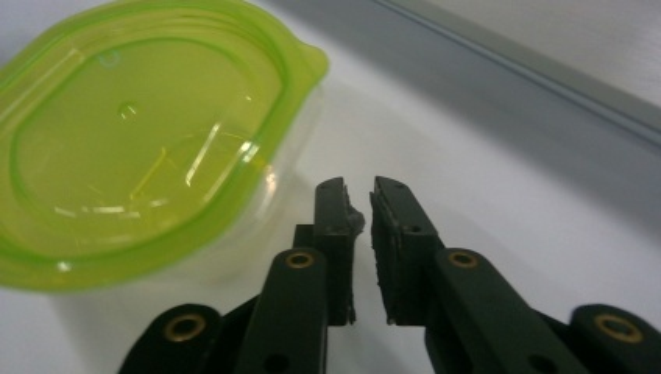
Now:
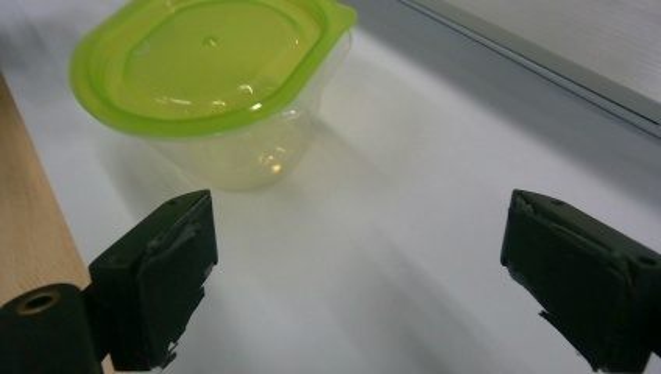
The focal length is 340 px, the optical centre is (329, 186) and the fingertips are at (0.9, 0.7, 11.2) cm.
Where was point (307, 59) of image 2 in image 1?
[265, 127]
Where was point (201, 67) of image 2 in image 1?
[124, 148]
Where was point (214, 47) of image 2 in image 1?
[135, 117]
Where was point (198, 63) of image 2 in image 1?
[120, 141]
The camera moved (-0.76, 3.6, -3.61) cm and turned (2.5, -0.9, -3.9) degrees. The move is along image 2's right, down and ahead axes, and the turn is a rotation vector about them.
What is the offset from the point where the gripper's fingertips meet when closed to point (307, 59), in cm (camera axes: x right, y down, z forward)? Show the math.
Same point in image 1: (265, 127)
Lens distortion: small
Without the rotation = (265, 127) rotated by (-2.5, 0.9, 3.9) degrees = (275, 138)
Shift in y = 138 − 59 = 79 px
Pixels from centre = 138 − 186 = -48 px
Depth = (focal length × move down − pixels from centre × move ahead) ÷ shift = (340 × 3.6 − (-48) × (-3.61)) ÷ 79 = (1224 − 173.28) ÷ 79 = 1050.72 ÷ 79 = 13.3 cm
Right of the camera = (x − centre x) × depth ÷ focal length = (307 − 329) × 13.3 ÷ 340 = -0.9 cm
Down from the camera = (y − centre y) × depth ÷ focal length = (59 − 186) × 13.3 ÷ 340 = -5.0 cm
Offset = (right, down, depth) − fingertips = (-0.9, -5.0, 13.3) − (0.9, 0.7, 11.2) = (-1.8, -5.7, 2.1) cm
If I closed now, would that point be between the fingertips? no
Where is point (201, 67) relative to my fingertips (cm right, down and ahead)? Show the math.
Same point in image 1: (124, 148)
Lens distortion: small
Without the rotation = (124, 148) rotated by (-2.5, 0.9, 3.9) degrees = (135, 150)
Shift in y = 150 − 67 = 83 px
Pixels from centre = 150 − 186 = -36 px
Depth = (focal length × move down − pixels from centre × move ahead) ÷ shift = (340 × 3.6 − (-36) × (-3.61)) ÷ 83 = (1224 − 129.96) ÷ 83 = 1094.04 ÷ 83 = 13.2 cm
Right of the camera = (x − centre x) × depth ÷ focal length = (201 − 329) × 13.2 ÷ 340 = -5.0 cm
Down from the camera = (y − centre y) × depth ÷ focal length = (67 − 186) × 13.2 ÷ 340 = -4.6 cm
Offset = (right, down, depth) − fingertips = (-5.0, -4.6, 13.2) − (0.9, 0.7, 11.2) = (-5.9, -5.3, 2.0) cm
If I closed now, would that point be between the fingertips? no
